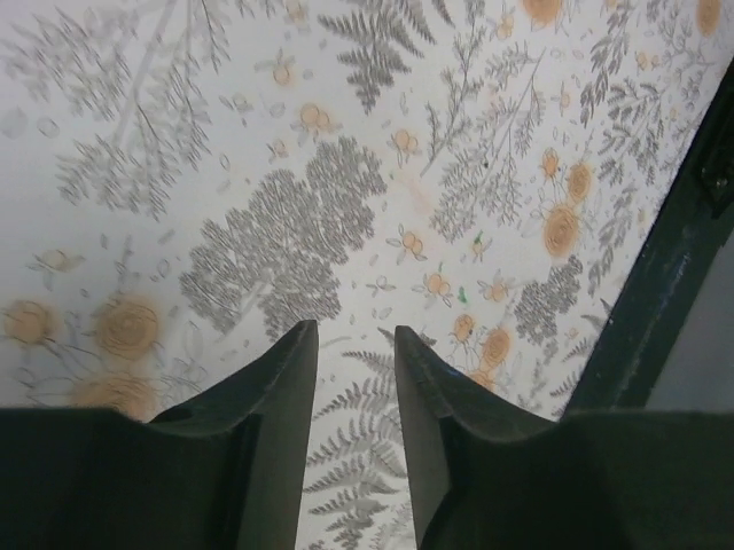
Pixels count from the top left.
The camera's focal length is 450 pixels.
Looking down the gripper's axis, the fingertips are behind the fabric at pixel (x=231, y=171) by 102 mm.
Compared with the fingertips, the fabric sits off to the side by 62 mm to the left.
